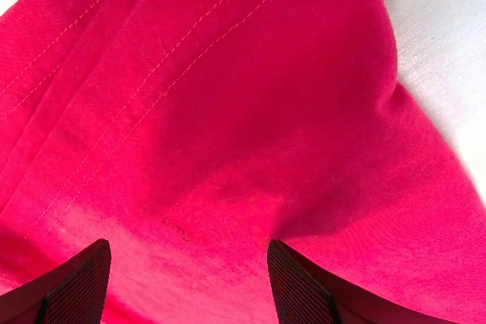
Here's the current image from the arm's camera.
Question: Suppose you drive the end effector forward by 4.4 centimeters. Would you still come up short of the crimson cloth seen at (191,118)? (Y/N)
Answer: N

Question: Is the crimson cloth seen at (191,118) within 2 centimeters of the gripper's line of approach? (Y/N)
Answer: N

